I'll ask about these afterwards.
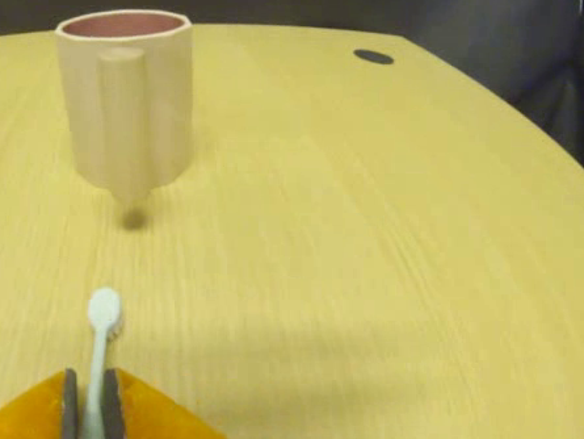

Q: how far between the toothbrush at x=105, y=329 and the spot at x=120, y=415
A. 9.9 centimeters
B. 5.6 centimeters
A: B
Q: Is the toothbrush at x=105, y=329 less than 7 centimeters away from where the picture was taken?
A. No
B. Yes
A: A
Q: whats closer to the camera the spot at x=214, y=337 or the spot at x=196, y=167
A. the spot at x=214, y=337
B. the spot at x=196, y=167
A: A
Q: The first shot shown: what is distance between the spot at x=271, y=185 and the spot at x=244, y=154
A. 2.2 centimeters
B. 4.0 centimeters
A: B
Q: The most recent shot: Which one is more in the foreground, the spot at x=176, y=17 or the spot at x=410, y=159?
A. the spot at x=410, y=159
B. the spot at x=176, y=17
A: B
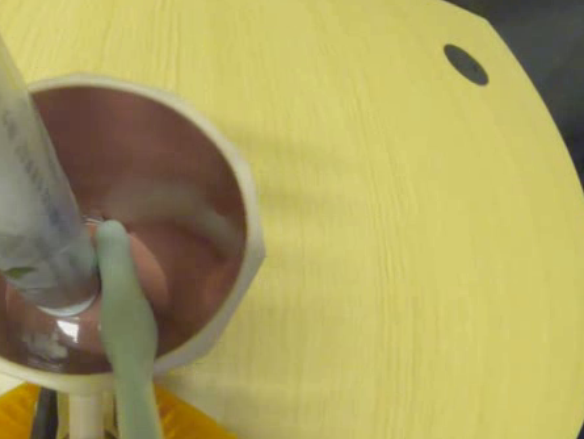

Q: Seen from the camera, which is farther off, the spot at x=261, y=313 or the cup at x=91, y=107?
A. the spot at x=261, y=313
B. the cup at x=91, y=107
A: A
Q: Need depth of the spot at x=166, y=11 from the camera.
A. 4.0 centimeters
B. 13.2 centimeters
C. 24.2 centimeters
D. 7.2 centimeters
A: C
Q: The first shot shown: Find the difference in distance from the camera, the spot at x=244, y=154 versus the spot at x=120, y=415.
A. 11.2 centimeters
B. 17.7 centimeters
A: B
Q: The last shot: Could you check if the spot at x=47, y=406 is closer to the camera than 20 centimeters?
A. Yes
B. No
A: A
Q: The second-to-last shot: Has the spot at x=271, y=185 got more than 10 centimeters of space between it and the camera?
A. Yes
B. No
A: A
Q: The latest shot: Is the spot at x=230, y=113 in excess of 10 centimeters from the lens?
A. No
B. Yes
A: B
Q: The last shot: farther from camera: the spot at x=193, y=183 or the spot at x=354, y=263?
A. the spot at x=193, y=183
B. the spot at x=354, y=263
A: B
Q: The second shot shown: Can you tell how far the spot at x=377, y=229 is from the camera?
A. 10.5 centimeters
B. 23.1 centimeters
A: B
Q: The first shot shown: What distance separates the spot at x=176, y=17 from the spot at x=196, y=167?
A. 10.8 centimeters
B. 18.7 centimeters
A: A
